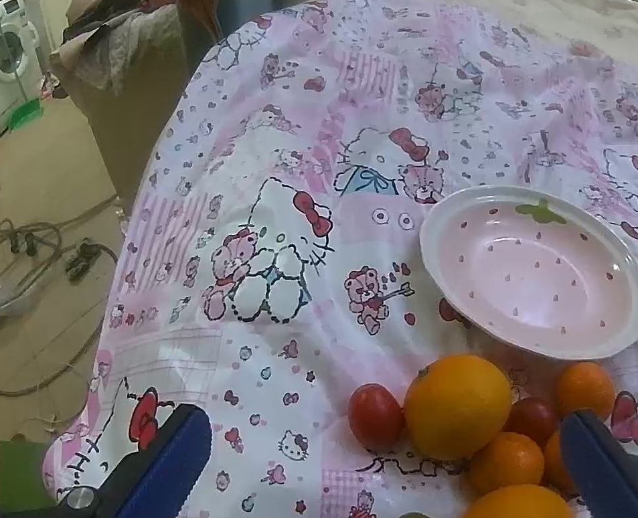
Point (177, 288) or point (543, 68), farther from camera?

point (543, 68)

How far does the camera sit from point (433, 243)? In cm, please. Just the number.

31.1

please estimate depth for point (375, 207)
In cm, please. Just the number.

34.7

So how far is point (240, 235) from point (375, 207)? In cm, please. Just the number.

11.6

